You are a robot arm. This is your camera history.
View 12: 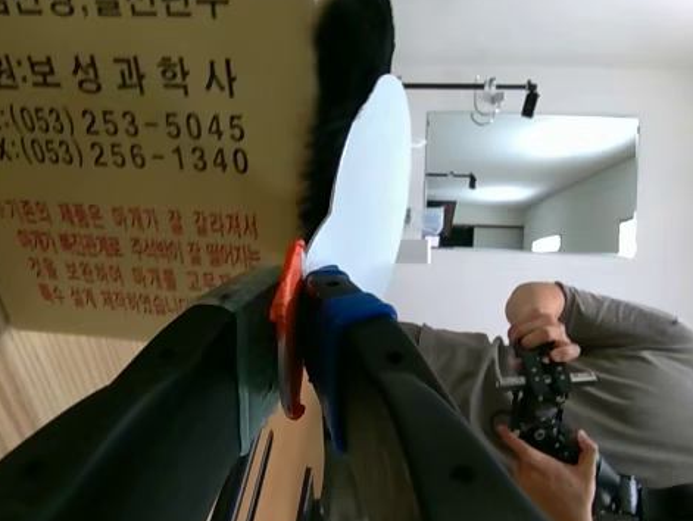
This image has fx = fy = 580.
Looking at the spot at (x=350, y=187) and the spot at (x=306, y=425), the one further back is the spot at (x=306, y=425).
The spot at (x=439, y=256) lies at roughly 250.8 cm from the camera.
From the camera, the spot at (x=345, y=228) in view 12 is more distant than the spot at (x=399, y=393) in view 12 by 6.2 cm.
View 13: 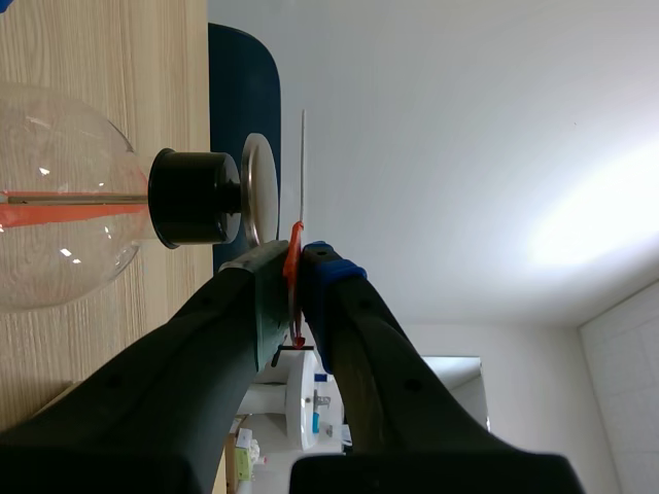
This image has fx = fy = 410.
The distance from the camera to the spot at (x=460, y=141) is 126.6 cm.
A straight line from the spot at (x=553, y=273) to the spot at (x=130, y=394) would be 220.9 cm long.
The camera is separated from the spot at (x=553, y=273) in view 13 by 196.9 cm.
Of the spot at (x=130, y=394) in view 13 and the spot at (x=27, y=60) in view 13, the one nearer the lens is the spot at (x=130, y=394) in view 13.
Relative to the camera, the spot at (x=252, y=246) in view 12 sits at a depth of 14.6 cm.
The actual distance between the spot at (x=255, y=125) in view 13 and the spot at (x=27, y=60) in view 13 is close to 41.0 cm.
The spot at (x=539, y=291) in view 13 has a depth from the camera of 216.3 cm.
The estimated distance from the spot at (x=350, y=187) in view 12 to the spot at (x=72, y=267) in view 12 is 8.2 cm.
